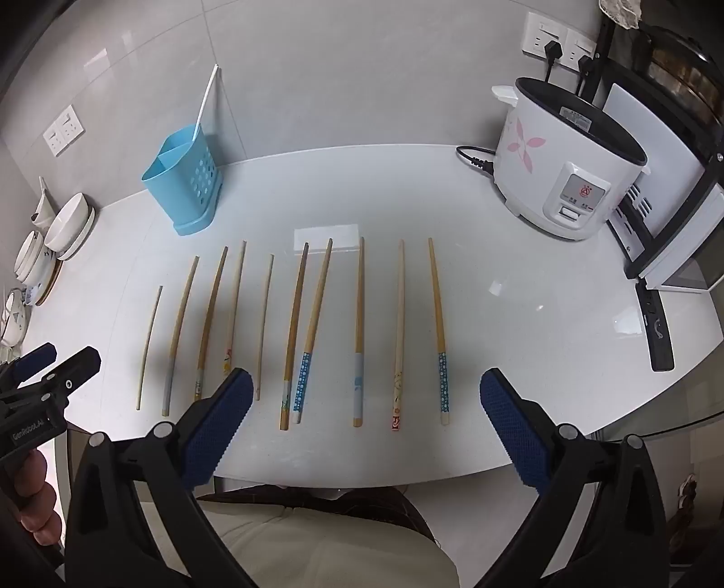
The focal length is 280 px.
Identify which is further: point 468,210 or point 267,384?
point 468,210

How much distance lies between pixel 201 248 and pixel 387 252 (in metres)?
0.293

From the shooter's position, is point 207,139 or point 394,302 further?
point 207,139

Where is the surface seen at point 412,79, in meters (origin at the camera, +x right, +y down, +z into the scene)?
(0.075, -0.368, 0.370)

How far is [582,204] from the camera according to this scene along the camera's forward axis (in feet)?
0.914

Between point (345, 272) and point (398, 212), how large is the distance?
0.426 feet

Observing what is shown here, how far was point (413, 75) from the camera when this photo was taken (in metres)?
0.362

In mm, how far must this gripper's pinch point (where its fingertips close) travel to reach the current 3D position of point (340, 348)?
181

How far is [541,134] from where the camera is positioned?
0.854ft

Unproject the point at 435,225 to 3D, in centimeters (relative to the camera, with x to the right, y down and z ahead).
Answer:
(9.8, -9.9, 38.9)

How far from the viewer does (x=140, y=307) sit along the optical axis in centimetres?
33.4

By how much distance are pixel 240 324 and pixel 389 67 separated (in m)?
0.458

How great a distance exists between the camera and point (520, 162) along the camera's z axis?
32.1 cm

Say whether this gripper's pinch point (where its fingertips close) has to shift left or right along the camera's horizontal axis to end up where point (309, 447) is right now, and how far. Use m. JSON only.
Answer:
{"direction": "left", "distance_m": 0.061}

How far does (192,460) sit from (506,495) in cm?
122.9

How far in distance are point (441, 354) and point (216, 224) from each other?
1.306ft

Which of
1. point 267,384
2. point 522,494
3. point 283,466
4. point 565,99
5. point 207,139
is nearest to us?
point 283,466

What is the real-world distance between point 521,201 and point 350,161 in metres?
0.304

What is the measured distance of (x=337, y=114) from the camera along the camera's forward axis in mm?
428

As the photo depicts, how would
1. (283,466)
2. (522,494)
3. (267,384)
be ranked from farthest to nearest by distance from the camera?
(522,494), (267,384), (283,466)

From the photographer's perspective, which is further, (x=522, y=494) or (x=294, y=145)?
(x=522, y=494)

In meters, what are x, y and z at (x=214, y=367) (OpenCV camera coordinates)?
(-0.186, 0.089, 0.293)

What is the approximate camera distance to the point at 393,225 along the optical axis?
390 mm

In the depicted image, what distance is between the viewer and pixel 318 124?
0.444 metres

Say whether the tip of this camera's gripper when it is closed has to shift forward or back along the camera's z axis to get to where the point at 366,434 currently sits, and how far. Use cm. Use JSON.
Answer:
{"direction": "forward", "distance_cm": 13.0}

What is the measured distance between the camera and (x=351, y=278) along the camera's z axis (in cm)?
34.8

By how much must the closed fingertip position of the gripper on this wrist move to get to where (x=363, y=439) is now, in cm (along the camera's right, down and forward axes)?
(-0.6, 11.1, 12.7)
